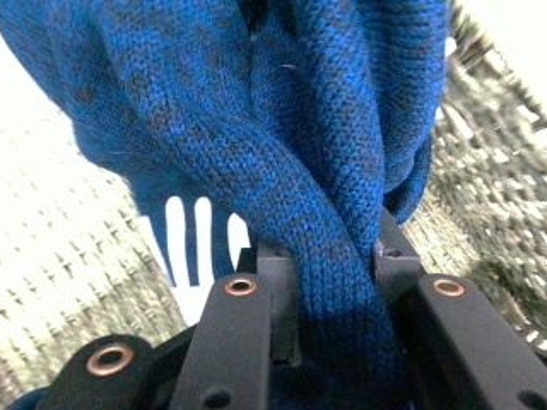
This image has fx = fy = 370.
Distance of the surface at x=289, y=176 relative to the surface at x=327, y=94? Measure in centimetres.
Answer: 1.9
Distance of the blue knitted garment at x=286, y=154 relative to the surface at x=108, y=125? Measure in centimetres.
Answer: 4.7
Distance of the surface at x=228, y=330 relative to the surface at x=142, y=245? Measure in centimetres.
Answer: 16.3
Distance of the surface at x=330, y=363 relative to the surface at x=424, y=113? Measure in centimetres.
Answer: 6.0
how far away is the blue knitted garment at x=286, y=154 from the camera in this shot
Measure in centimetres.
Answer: 7.9
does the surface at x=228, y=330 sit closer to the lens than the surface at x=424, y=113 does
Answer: Yes
